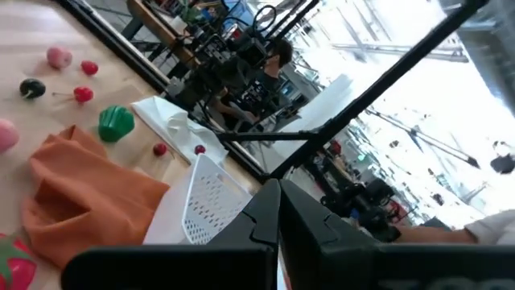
[request] Give me the in-plane correction for aiming the gripper at the white basket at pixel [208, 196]. (in cm) Count right and down as positive.
[reply] (-9, 15)
[request] alignment move for the tomato? (in cm) Positive means right and down.
[reply] (-15, 7)
[request] what sideways move puts the gripper in line with the green pepper? (in cm) Positive means right.
[reply] -22
[request] Tell me the along-axis distance from the gripper's tips to the green pepper. (in cm)
[reply] 28
